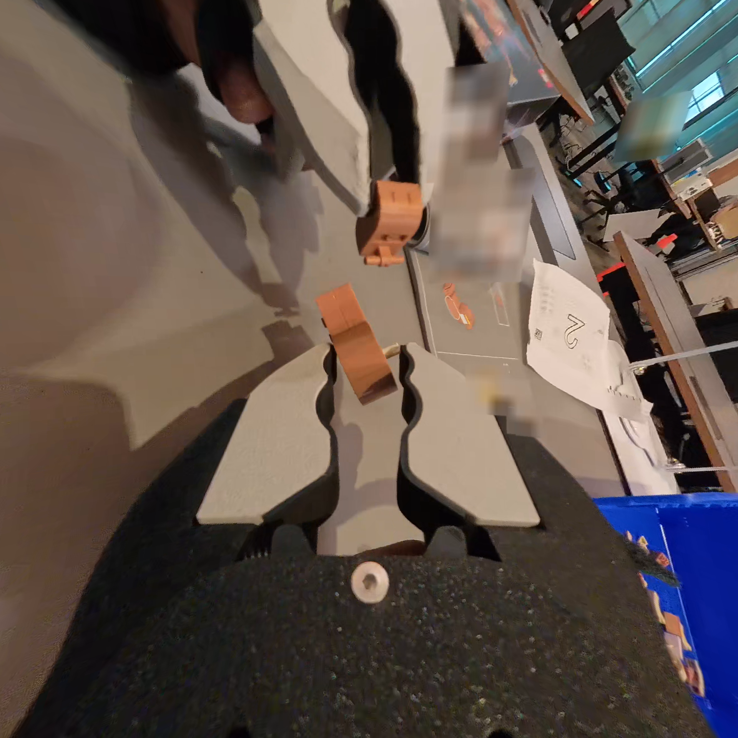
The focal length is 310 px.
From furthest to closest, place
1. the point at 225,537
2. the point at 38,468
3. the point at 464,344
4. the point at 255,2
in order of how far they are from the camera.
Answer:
the point at 464,344, the point at 38,468, the point at 255,2, the point at 225,537

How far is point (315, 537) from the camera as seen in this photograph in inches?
5.91

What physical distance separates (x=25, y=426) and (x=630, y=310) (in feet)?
6.402

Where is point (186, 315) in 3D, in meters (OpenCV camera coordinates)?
(-0.089, -0.026, 0.152)

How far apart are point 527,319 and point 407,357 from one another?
11.48 inches

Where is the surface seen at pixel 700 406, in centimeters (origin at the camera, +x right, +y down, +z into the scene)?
(129.8, 14.7, 121.4)

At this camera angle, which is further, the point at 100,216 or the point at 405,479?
the point at 100,216

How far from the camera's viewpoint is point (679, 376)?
4.092ft

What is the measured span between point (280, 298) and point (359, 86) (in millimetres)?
105

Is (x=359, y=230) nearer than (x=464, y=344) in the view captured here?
Yes

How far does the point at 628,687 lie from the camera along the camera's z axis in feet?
0.132

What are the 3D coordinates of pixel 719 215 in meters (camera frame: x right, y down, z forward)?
(4.623, -2.029, 4.081)

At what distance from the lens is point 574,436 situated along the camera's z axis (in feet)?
1.074

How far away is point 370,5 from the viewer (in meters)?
0.106

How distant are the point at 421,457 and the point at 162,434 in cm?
11.5

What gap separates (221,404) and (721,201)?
7049mm

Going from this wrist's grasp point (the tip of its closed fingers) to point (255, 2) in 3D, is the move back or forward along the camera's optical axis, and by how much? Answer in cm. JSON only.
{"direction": "back", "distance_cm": 5.7}

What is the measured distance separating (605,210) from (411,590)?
5.034 m

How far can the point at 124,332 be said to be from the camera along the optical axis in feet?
0.444

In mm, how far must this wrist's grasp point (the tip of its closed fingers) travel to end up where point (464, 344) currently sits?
146

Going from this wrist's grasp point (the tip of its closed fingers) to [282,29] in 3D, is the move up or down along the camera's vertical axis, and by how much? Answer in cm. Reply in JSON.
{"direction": "up", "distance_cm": 8.8}

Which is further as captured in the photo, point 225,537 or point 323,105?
point 323,105

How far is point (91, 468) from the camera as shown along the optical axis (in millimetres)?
116

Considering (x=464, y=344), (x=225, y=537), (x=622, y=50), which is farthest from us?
(x=622, y=50)

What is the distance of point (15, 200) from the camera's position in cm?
12.9

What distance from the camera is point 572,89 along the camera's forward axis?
2004mm

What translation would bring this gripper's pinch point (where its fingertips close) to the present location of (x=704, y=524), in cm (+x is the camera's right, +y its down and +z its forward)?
(36.2, 17.7, 19.0)
